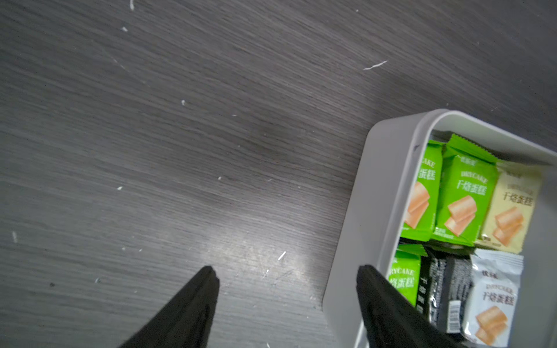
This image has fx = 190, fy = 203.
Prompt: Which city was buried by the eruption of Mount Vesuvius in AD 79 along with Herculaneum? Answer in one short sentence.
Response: Pompeii was buried by that eruption.

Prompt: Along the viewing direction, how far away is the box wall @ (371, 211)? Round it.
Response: 14 centimetres.

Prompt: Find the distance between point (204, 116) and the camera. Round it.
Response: 15 centimetres.

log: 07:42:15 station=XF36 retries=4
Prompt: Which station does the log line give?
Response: The log line gives the station as XF36.

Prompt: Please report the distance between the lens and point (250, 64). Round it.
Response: 15 centimetres.

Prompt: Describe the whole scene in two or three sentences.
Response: A dark, wood-grain surface with small pale specks scattered over it fills most of the view. On the right is a light-coloured open bin containing snack packets in green, cream, black and white wrappers. Two dark gripper fingers reach in from the bottom edge.

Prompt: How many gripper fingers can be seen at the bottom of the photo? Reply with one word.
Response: Two

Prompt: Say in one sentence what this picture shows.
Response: A light grey bin holding small wrapped snack packets stands on a dark wood-grain surface, with two dark gripper fingers at the bottom edge.

